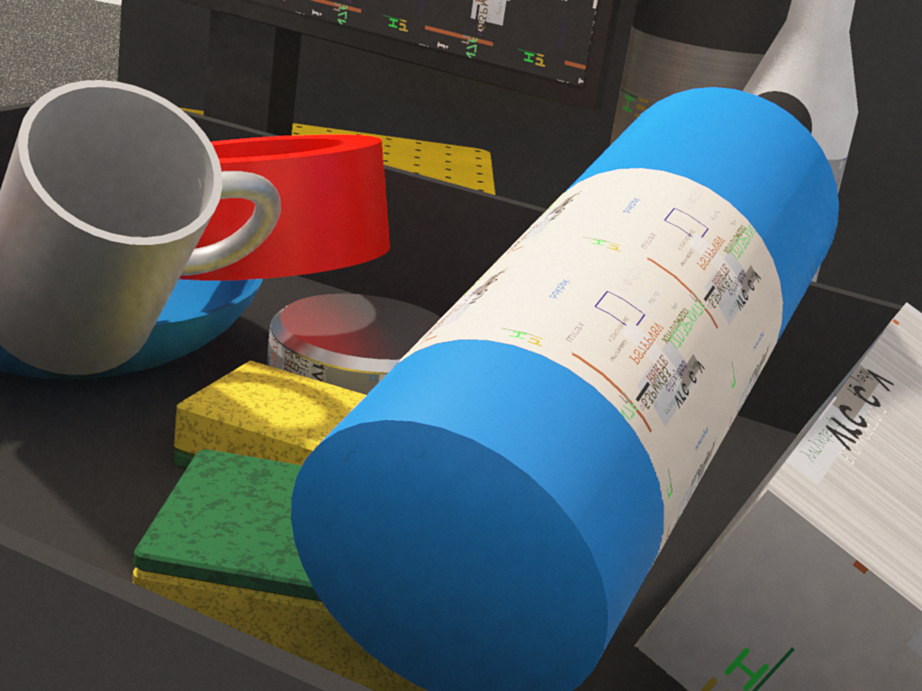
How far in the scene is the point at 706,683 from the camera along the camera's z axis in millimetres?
402

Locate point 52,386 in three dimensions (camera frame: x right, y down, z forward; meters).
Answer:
(-0.173, 0.017, 0.582)

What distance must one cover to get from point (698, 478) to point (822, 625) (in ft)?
0.174

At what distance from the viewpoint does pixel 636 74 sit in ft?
2.498

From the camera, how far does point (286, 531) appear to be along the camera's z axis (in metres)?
0.417

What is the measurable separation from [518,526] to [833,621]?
0.363 feet

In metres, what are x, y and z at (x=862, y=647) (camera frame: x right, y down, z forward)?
(0.110, 0.083, 0.376)

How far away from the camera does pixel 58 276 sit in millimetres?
470

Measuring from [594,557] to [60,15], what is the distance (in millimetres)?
5149

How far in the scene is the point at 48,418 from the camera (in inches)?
21.78

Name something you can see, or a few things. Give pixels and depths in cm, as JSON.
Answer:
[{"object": "mug", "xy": [117, 187], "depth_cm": 53.0}]

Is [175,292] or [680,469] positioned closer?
[680,469]

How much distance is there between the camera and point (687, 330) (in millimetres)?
380

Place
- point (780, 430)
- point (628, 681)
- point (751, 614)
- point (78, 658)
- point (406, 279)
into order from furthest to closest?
point (406, 279), point (780, 430), point (628, 681), point (751, 614), point (78, 658)

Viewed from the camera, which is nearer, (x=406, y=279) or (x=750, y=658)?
(x=750, y=658)

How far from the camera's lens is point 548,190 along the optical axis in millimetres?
1174

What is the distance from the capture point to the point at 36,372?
558 mm

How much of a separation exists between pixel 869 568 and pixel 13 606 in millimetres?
221
